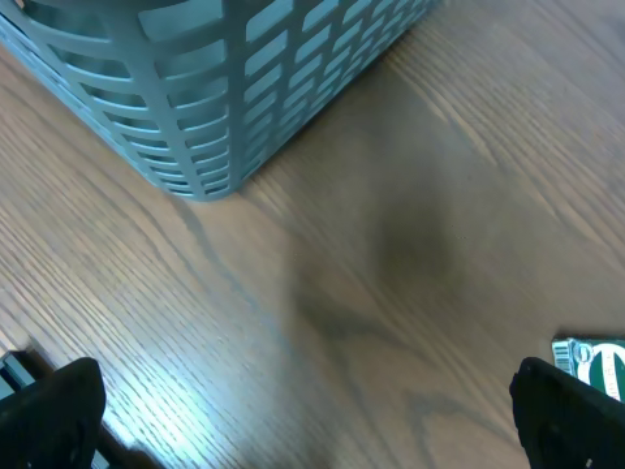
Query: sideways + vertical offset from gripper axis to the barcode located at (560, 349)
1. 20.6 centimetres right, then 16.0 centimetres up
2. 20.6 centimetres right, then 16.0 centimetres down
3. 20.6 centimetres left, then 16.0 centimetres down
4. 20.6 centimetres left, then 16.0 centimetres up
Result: 2. 20.6 centimetres right, then 16.0 centimetres down
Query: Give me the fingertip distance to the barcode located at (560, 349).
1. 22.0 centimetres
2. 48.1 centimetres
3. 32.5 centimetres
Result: 3. 32.5 centimetres
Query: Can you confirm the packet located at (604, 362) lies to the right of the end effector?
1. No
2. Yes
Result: 2. Yes
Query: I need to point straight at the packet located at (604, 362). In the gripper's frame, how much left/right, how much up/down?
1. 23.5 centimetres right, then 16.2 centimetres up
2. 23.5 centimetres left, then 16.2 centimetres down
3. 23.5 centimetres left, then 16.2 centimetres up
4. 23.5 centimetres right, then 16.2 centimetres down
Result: 4. 23.5 centimetres right, then 16.2 centimetres down
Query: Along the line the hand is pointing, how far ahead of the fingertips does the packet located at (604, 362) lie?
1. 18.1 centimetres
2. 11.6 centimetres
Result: 1. 18.1 centimetres
